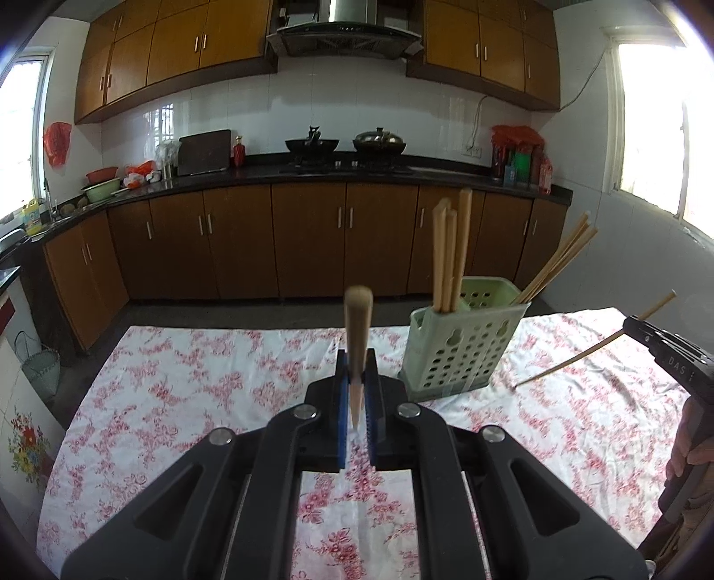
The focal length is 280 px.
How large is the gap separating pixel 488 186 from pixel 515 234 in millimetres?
378

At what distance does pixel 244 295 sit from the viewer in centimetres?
154.8

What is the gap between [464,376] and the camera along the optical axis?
12.70 inches

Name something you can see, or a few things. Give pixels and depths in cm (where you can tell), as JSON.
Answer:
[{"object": "wooden chopstick", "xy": [358, 339]}, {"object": "pale green perforated utensil holder", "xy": [460, 353], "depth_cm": 28.8}]

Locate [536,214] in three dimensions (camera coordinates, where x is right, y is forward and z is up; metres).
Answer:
(1.185, 1.466, 0.504)

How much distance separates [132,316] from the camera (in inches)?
54.75

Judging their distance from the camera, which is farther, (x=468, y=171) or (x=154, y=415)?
(x=468, y=171)

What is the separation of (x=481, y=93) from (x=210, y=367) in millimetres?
2349

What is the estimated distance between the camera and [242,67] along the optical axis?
45.53 inches

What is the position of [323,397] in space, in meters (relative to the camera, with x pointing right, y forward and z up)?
(-0.011, 0.088, -0.036)

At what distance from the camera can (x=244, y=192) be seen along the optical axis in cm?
125.7

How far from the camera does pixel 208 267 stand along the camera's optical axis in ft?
4.677

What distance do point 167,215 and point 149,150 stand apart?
0.906 m

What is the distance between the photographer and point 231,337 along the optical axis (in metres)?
0.410

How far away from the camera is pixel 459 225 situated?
17.5 centimetres

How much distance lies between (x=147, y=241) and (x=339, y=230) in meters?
1.177

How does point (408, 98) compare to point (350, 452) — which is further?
point (408, 98)

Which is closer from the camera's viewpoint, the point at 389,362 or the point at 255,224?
the point at 389,362
